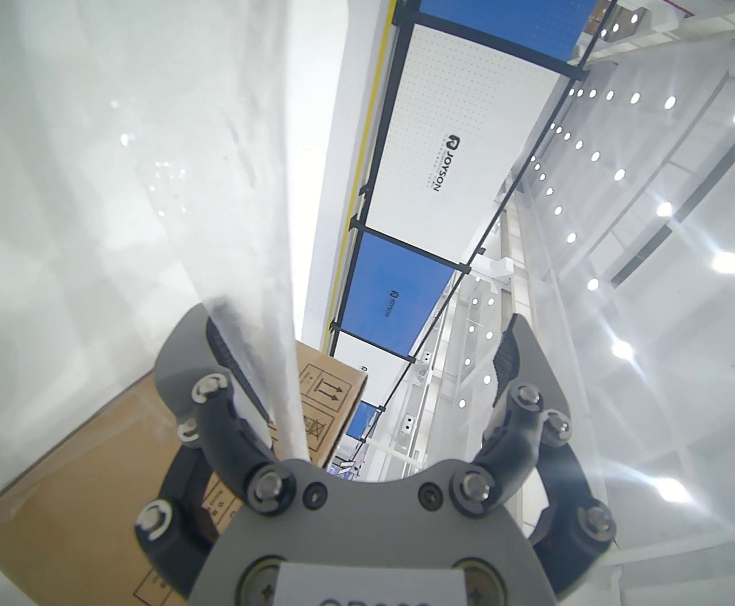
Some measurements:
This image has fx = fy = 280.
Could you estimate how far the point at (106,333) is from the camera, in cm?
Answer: It's roughly 17.1 cm from the lens.
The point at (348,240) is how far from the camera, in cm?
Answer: 271.2 cm from the camera.
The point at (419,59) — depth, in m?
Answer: That's 1.690 m.
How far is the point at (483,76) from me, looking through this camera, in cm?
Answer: Roughly 163.5 cm.
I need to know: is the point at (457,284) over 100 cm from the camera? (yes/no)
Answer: yes
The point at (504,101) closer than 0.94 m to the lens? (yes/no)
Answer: no
